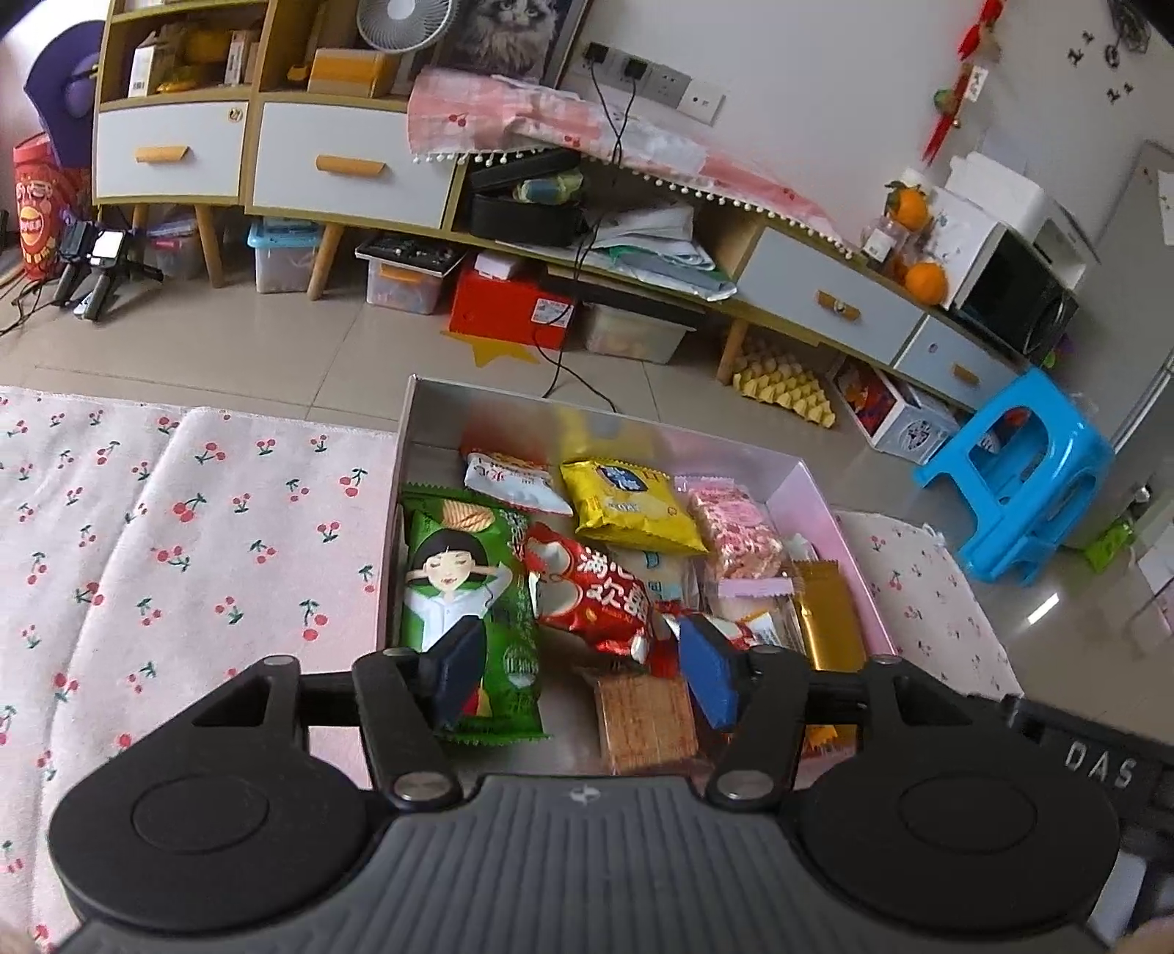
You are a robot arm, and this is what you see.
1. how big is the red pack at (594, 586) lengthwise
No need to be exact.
0.05 meters
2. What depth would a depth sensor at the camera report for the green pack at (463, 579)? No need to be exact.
0.18 meters
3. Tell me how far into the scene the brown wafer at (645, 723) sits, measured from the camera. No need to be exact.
0.19 meters
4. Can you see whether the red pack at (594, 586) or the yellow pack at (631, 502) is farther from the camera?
the yellow pack
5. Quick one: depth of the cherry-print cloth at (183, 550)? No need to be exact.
0.19 meters
